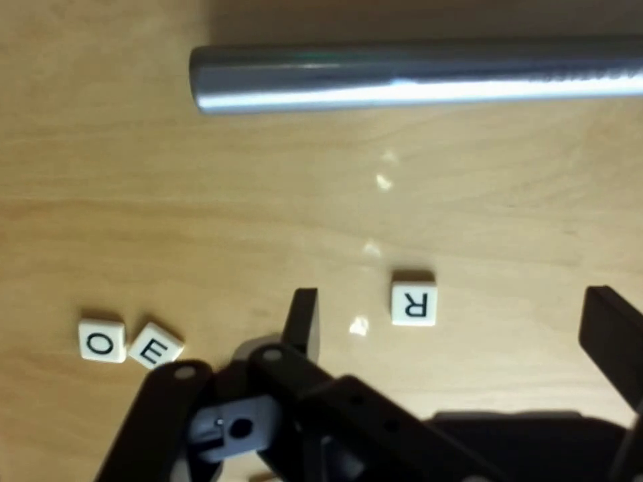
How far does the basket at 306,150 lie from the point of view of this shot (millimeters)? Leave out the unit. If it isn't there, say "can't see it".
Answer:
can't see it
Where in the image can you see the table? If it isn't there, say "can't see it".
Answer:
498,201
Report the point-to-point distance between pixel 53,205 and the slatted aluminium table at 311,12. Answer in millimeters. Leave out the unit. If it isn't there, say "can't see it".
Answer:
can't see it
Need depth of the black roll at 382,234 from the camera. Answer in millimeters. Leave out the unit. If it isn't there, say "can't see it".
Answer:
can't see it
